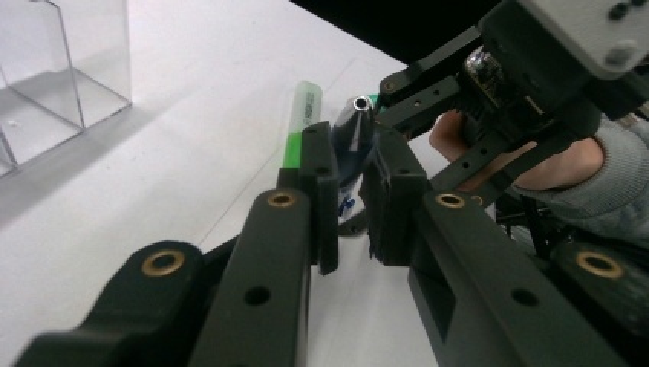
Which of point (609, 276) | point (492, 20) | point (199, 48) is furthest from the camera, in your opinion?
point (199, 48)

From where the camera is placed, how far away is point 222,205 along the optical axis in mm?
212

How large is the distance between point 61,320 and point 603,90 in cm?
25.6

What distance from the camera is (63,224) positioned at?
17.0 centimetres

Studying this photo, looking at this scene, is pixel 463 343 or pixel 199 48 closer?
pixel 463 343

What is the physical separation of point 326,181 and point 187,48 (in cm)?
28.1

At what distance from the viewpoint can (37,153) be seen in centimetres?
18.7

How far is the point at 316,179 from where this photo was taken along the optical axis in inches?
3.42

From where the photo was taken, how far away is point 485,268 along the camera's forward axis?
59 mm

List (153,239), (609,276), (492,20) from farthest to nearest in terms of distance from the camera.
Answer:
(153,239), (492,20), (609,276)

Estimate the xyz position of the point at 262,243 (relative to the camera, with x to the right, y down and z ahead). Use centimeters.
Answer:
(-1.2, 1.2, 6.7)

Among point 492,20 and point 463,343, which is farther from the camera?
point 492,20

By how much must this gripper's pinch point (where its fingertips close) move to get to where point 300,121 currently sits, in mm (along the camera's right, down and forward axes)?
(-24, -46, 164)

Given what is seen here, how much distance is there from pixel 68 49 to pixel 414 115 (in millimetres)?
178

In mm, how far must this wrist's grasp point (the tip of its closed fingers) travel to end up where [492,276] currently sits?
59

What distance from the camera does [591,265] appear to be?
6.5cm

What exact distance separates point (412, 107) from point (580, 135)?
0.243ft

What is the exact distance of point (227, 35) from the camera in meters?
0.34

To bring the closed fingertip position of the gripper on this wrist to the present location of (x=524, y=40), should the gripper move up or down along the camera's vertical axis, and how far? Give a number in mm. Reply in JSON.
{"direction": "up", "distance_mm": 56}

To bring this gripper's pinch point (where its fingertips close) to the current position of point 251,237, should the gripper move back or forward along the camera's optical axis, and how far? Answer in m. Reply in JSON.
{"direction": "back", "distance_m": 0.039}

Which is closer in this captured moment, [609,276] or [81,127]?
[609,276]

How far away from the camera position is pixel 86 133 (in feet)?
0.68

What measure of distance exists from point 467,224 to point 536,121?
4.01 inches

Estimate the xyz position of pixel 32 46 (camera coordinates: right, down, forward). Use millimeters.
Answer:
(-133, -63, 151)

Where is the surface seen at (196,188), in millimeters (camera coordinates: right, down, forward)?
(-82, 3, 212)

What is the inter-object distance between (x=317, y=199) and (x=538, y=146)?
0.379 feet

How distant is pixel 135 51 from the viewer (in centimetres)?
27.5
